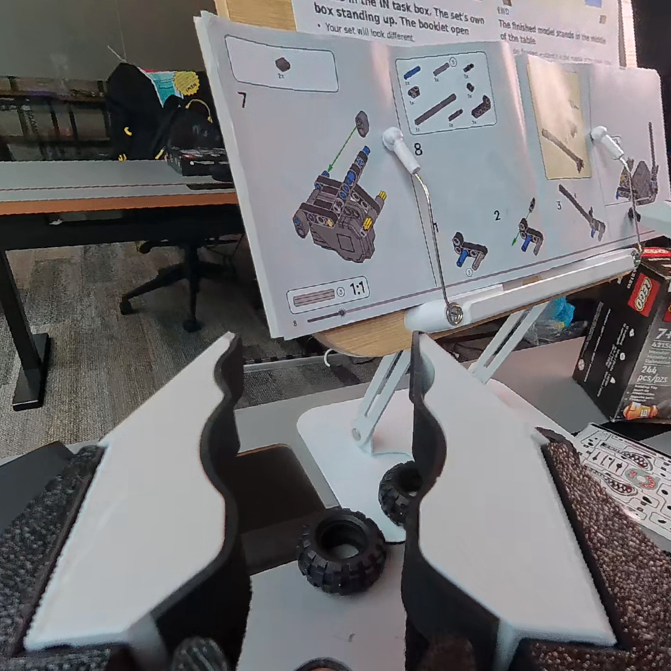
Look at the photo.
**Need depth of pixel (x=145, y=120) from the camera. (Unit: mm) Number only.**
2225

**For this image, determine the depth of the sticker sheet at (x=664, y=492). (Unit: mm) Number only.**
360

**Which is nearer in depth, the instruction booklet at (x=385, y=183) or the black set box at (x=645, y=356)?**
instruction booklet

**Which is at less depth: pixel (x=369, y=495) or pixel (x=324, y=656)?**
pixel (x=324, y=656)

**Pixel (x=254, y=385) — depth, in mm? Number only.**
1754

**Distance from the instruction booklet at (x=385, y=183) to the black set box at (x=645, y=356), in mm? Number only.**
310

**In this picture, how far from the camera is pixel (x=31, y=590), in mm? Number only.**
63

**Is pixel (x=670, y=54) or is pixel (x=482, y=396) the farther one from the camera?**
pixel (x=670, y=54)

